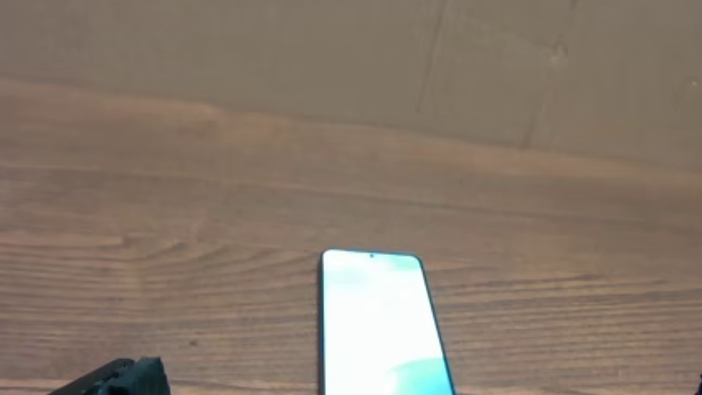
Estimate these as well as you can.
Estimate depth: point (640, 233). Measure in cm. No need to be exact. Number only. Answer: 50
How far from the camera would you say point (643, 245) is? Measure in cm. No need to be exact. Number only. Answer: 49
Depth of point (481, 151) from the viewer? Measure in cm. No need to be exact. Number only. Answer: 61
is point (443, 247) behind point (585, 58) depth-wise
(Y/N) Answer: N
